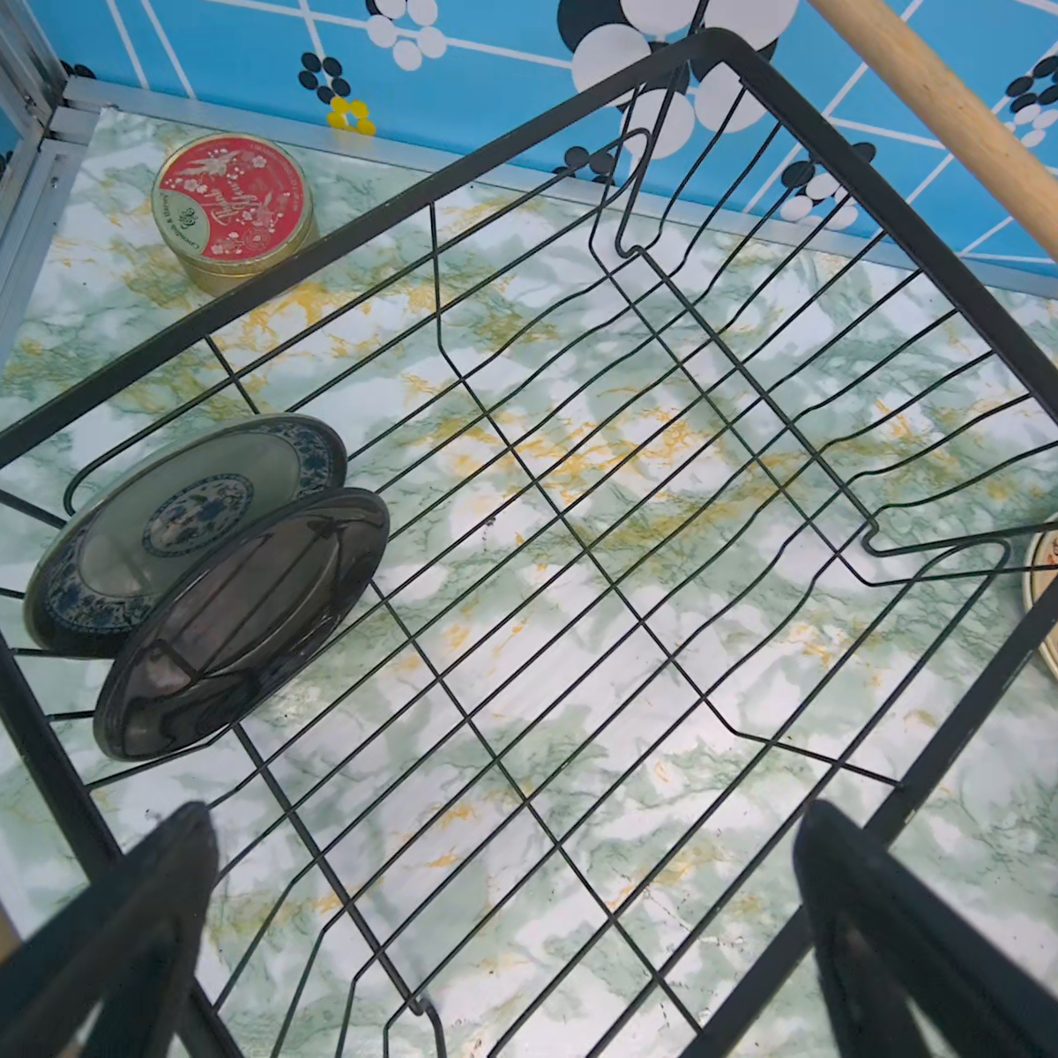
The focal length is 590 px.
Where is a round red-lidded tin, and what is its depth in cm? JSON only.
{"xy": [233, 205], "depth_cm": 38.4}
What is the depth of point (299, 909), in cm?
31.6
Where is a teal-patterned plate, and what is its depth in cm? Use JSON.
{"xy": [177, 532], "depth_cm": 28.1}
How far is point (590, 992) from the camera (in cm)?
32.4
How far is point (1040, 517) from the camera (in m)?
0.450
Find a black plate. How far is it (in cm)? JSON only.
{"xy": [242, 622], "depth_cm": 27.9}
